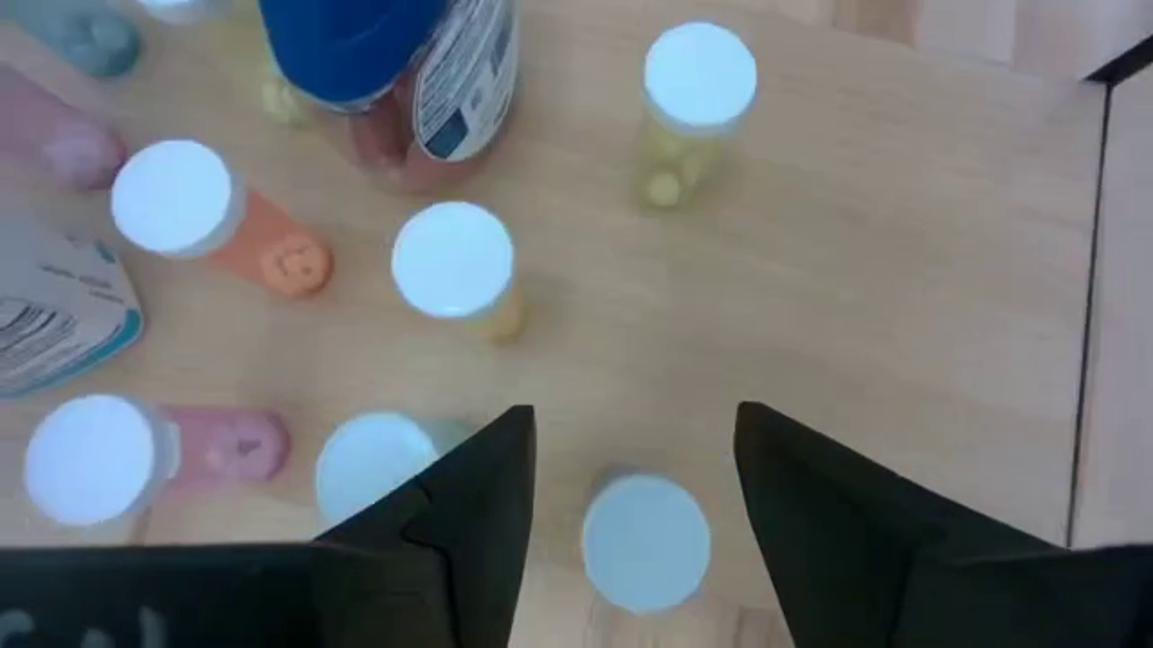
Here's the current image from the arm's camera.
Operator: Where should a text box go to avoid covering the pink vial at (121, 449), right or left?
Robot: Right
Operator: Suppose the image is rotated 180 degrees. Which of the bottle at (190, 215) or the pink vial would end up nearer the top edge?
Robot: The pink vial
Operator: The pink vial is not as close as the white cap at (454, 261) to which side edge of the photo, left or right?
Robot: Right
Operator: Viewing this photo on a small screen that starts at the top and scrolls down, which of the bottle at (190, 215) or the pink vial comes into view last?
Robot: The pink vial
